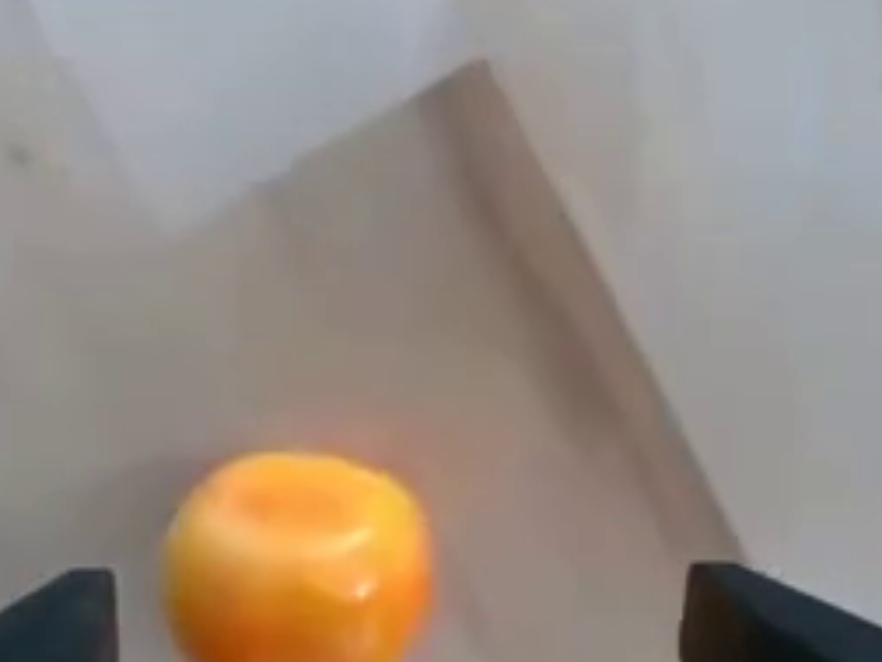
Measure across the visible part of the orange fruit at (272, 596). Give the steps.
True size: about 3.0 cm
Edge pixels: (190, 660), (409, 491)
Size in pixels = sqrt((409 - 190)^2 + (660 - 491)^2) = 277 px
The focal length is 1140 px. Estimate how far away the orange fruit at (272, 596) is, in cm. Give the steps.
Depth = focal length * true size / size in pixels = 1140 * 3.0 / 277 = 12.3 cm
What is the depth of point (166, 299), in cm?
14.0
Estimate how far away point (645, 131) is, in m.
0.127
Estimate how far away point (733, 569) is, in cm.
10.4
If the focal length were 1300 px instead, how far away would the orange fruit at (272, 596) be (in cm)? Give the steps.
Depth = focal length * true size / size in pixels = 1300 * 3.0 / 277 = 14.1 cm
